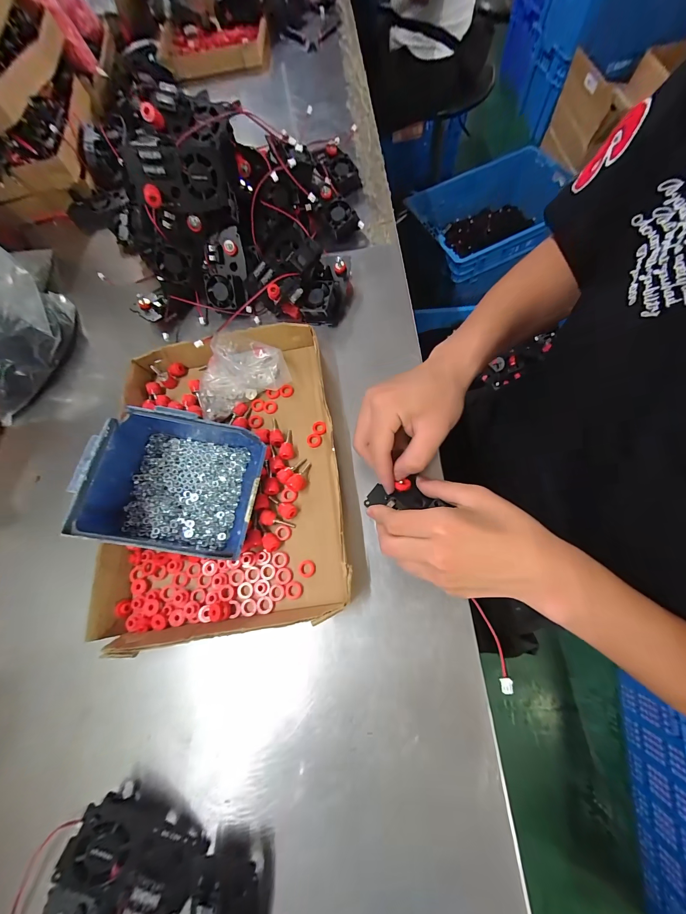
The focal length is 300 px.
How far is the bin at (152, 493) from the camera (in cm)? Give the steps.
Endpoints: (80, 466), (252, 508)
Physical size ≈ 17.0 cm
Size in pixels = sqrt((252 - 80)^2 + (508 - 466)^2) = 177 px
Distance from the camera = focal length * physical size / size in pixels = 300 * 17.0 / 177 = 28.8 cm
